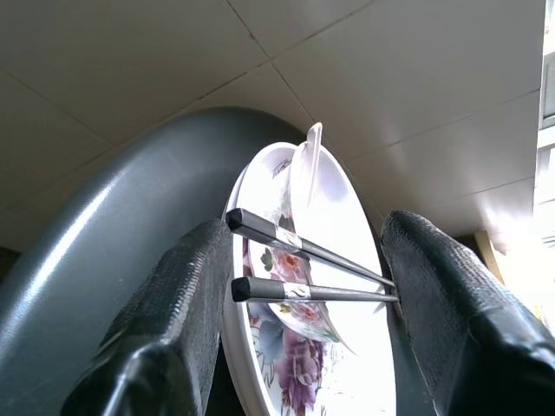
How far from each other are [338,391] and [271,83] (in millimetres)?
293

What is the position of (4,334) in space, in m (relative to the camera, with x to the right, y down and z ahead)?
(-0.085, 0.041, 0.109)

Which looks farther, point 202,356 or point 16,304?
point 16,304

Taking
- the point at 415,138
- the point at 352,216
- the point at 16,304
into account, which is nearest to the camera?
the point at 16,304

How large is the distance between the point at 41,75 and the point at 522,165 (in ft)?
2.12

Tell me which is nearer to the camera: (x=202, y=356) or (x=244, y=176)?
(x=202, y=356)

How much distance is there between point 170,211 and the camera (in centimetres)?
18.4

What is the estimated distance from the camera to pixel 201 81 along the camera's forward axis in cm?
36.5

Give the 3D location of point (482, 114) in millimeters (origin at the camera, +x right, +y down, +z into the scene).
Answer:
(254, -111, 432)

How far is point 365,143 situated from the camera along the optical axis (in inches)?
18.14

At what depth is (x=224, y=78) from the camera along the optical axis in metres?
0.36

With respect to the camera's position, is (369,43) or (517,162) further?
(517,162)

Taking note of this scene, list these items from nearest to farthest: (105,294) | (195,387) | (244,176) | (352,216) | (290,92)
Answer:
(195,387) → (105,294) → (244,176) → (352,216) → (290,92)

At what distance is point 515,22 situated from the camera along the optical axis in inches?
13.02

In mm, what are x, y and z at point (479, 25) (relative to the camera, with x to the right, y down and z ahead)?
(191, -170, 329)

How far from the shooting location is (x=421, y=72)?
1.214 feet

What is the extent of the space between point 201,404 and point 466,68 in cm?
41.5

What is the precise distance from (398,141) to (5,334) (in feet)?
1.47

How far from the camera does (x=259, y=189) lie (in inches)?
7.71

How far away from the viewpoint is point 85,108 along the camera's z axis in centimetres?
38.9

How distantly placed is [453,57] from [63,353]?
403 mm

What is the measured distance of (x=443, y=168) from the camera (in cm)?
52.2

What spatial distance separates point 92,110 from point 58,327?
334mm
